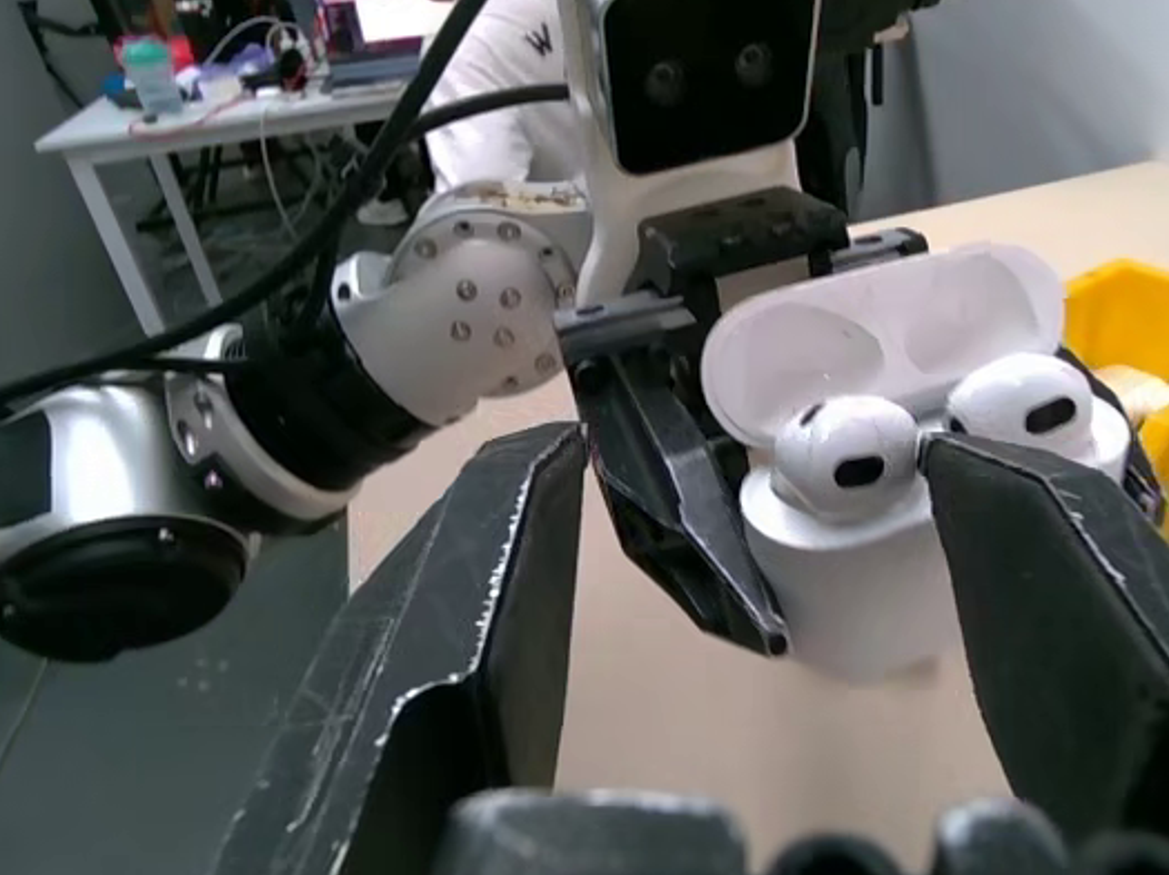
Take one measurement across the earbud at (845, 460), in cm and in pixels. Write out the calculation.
Physical span ≈ 1.6 cm
Edges: (845, 397), (845, 519)
Span in pixels = 519 - 397 = 122 px
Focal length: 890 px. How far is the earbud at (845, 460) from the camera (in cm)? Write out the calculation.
Depth = focal length × physical span / span in pixels = 890 × 1.6 / 122 = 11.7 cm
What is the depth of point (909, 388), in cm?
12.1
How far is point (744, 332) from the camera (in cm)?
12.0
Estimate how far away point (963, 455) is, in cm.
9.3
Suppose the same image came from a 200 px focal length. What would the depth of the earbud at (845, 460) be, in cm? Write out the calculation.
Depth = focal length × physical span / span in pixels = 200 × 1.6 / 122 = 2.6 cm
